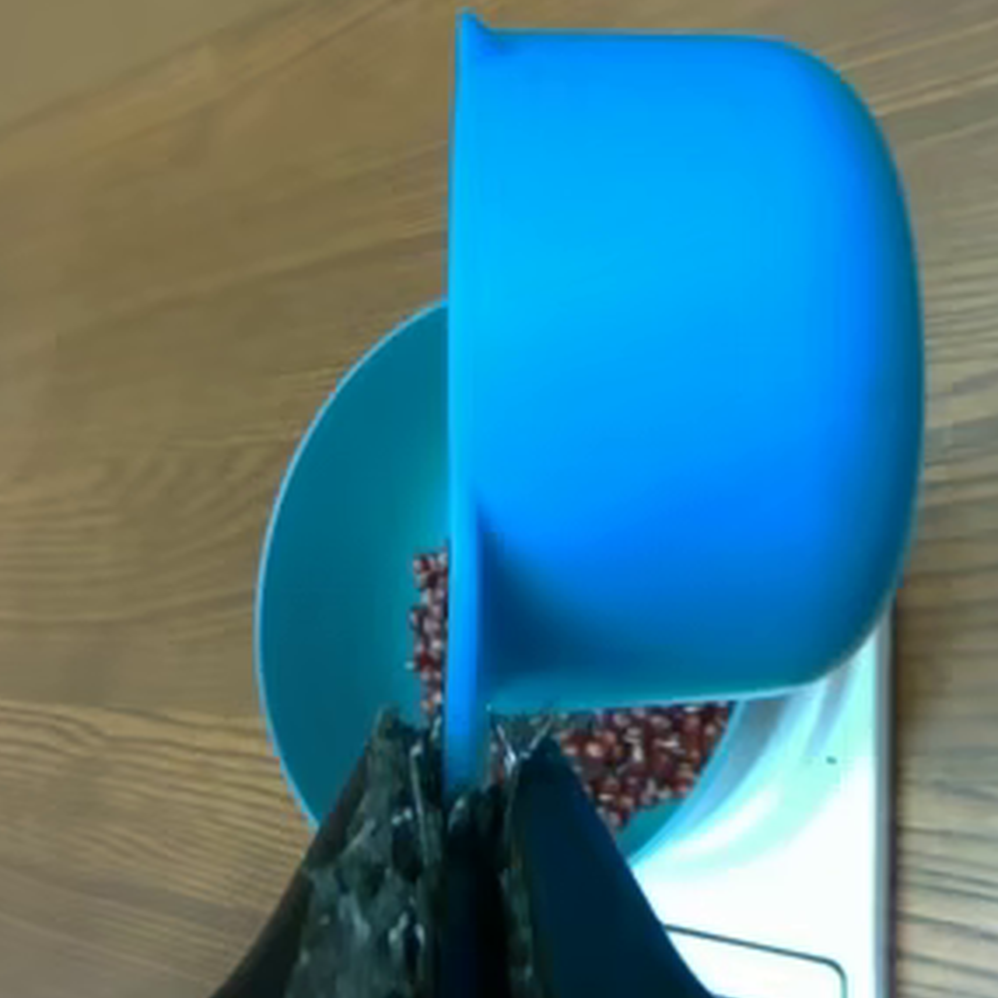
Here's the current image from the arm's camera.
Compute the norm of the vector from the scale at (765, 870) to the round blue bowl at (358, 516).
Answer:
0.160 m
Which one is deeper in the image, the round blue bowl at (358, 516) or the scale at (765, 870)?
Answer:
the round blue bowl
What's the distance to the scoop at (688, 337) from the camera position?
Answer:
0.104 m
